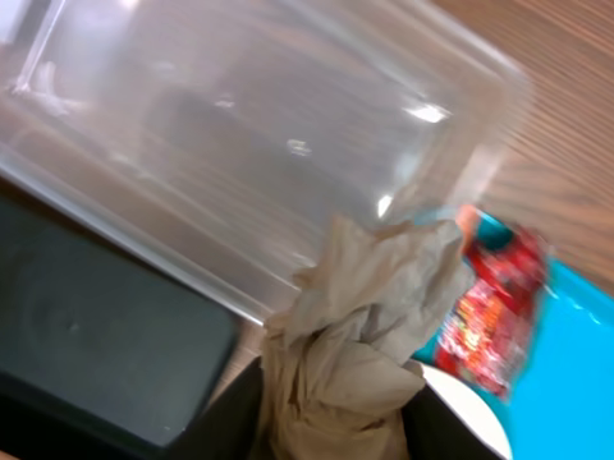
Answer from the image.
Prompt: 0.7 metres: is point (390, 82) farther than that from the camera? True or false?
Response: False

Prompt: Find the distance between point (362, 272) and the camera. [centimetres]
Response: 8.7 centimetres or so.

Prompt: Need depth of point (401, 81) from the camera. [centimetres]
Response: Its depth is about 29.7 centimetres.

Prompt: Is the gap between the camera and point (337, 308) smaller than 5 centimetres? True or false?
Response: False

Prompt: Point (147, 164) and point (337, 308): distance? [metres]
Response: Somewhere around 0.285 metres.

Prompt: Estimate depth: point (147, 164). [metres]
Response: 0.328 metres from the camera.

